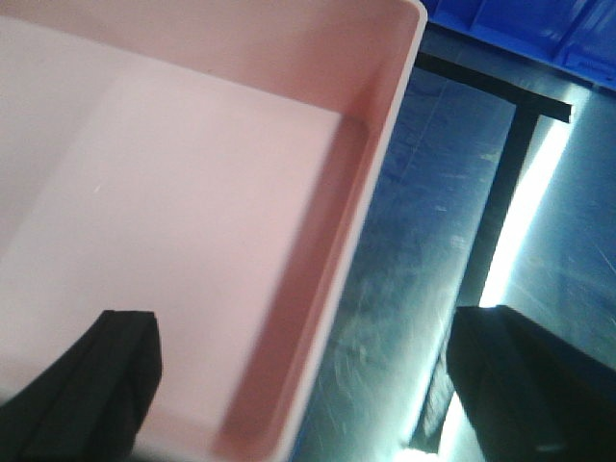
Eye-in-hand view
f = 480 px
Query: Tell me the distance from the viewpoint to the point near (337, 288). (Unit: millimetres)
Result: 200
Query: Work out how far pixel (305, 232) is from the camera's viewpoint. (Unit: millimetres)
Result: 300
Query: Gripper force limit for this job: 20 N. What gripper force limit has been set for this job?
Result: The gripper force limit is 20 N.
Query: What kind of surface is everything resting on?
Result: It looks like a dark, shiny surface that reflects light and has strips of black tape on it.
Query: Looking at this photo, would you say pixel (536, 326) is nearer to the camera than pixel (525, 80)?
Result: Yes
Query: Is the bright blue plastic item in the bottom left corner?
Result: No, it's at the top right.
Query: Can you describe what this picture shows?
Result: A close view looks down at an empty pale pink container on a dark glossy surface with black strips, with part of a blue plastic object behind it and two dark gripper tips in front.
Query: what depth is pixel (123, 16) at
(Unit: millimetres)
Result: 333
